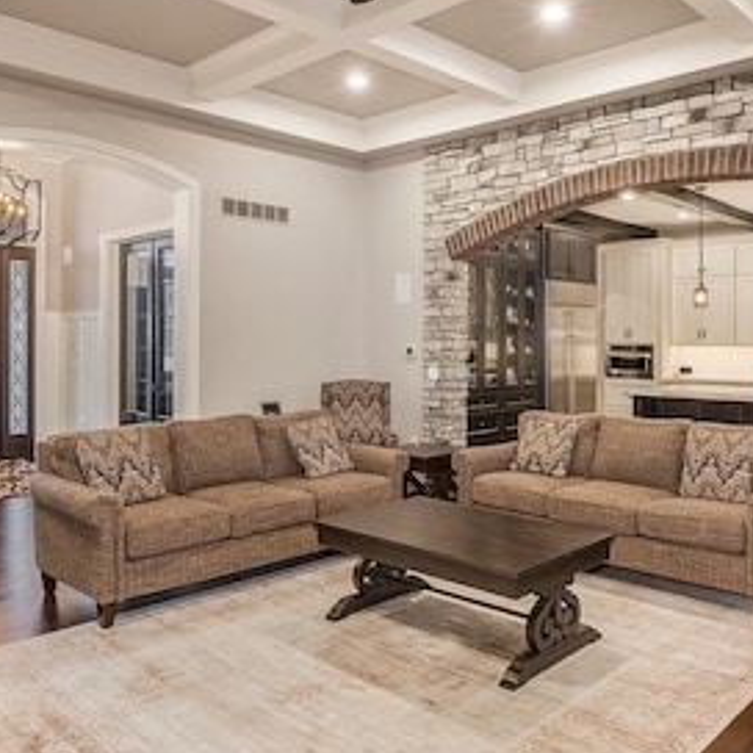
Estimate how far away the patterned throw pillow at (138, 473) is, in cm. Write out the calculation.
Edges: (141, 433), (141, 503)
True size: about 36.9 cm
Size in pixels = 503 - 433 = 70 px
Focal length: about 820 px
Depth = focal length * true size / size in pixels = 820 * 36.9 / 70 = 432.3 cm
